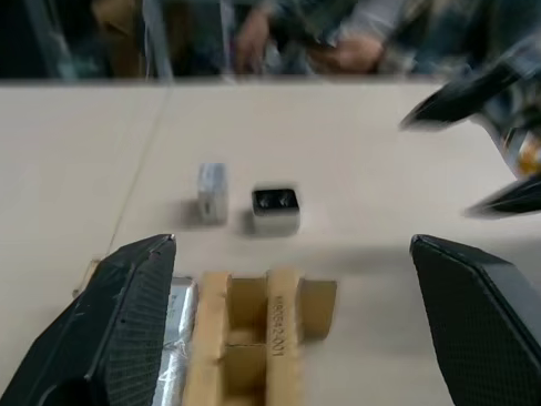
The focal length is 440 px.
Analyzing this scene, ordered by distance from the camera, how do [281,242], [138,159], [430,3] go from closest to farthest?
[281,242], [138,159], [430,3]

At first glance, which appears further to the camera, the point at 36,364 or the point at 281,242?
the point at 281,242

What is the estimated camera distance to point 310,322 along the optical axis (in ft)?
0.957

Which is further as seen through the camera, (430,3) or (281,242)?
(430,3)

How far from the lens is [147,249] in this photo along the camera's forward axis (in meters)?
0.086

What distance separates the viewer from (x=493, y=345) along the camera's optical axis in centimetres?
7.0

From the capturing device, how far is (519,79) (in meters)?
0.283

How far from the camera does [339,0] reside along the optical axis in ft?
3.040

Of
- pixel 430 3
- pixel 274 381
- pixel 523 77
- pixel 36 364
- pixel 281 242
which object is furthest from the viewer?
pixel 430 3

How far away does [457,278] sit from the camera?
82mm

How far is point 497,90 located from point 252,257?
0.699ft

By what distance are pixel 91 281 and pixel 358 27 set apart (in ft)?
3.012

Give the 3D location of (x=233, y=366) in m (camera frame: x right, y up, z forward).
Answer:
(-0.021, -0.095, 0.247)

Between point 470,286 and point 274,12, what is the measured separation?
40.91 inches

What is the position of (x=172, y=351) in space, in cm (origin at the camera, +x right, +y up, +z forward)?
(-5.3, -8.0, 23.1)

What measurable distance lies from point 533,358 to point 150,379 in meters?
0.062

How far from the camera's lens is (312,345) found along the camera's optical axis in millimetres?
295

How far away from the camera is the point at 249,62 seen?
3.435 ft

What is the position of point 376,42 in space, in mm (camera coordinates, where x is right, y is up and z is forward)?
(192, 291, 810)

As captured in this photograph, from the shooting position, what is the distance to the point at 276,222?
1.254 feet

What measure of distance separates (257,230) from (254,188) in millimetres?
62

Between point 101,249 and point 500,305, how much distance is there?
1.157ft

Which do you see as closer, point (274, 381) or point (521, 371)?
point (521, 371)
